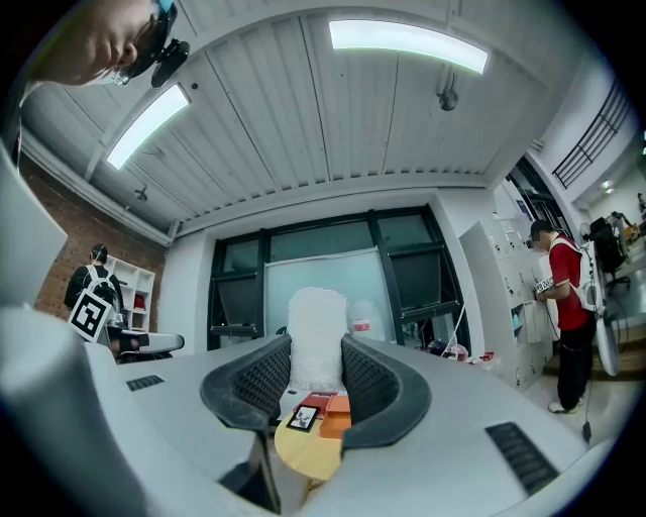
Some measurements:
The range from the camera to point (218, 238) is 2.32 m.
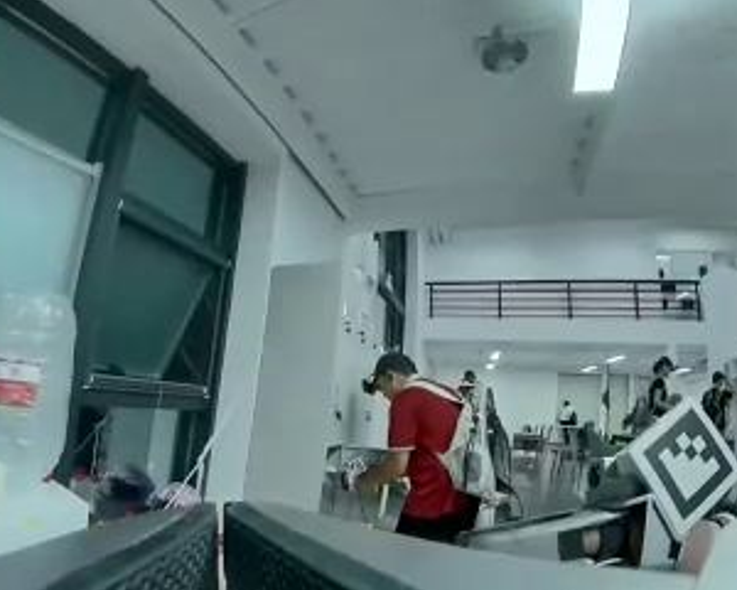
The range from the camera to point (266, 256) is 2.02 m.
